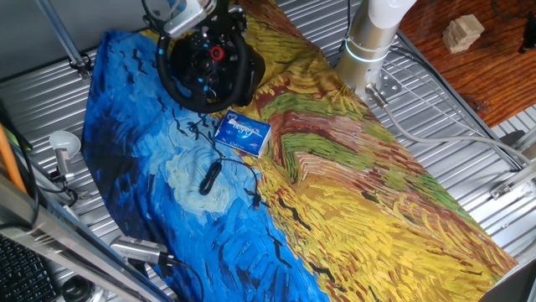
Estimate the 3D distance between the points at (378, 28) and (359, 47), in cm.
8.4
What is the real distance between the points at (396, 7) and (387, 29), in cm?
7.4
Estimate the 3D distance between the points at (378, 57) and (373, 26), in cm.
12.2
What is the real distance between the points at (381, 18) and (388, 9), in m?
0.032
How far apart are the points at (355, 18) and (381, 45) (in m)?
0.100
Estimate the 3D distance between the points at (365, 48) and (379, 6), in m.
0.151
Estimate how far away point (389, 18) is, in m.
0.937
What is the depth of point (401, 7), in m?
0.906
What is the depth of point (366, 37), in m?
1.003
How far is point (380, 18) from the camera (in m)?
0.933
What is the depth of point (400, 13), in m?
0.925
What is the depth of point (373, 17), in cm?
93.7
